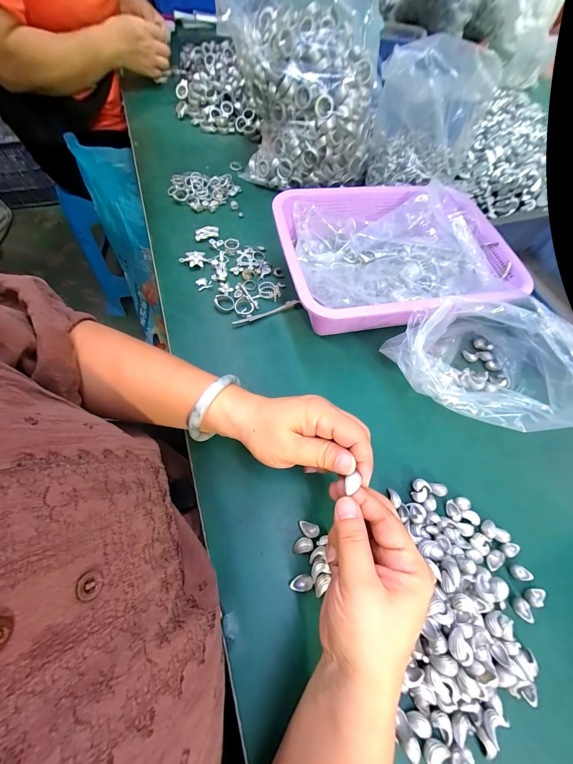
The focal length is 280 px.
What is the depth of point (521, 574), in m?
0.26
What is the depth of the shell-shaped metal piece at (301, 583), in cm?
25.1
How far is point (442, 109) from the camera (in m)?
0.38
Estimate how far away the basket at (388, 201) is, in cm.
38.9
